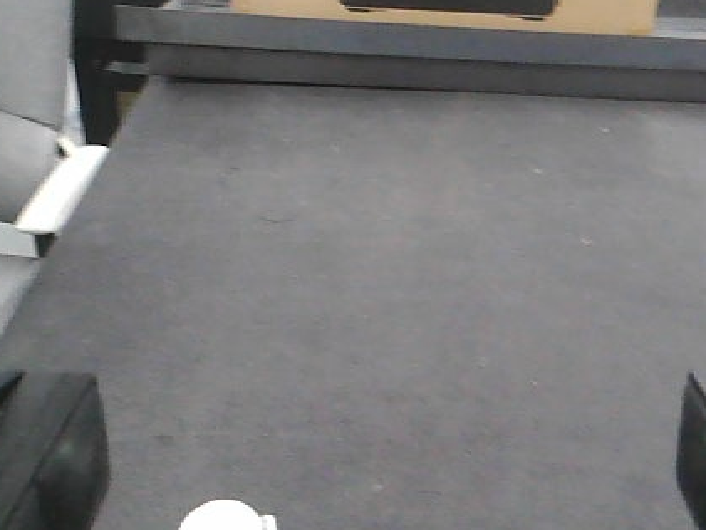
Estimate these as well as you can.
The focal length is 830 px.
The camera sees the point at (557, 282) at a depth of sixty-five centimetres.
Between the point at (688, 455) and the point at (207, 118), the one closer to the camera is the point at (688, 455).
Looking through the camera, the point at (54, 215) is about ninety-five centimetres away.
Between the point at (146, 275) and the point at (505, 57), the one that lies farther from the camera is the point at (505, 57).
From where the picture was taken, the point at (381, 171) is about seventy-seven centimetres away.
